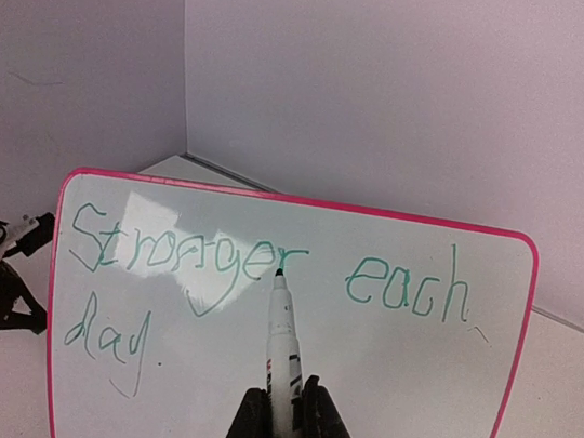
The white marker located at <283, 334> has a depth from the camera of 10.5 cm.
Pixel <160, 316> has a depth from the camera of 27.4 cm.
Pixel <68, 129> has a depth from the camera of 63.6 cm.
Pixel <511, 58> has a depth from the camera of 44.0 cm.
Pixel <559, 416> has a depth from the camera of 38.3 cm.
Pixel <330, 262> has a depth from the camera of 27.0 cm.
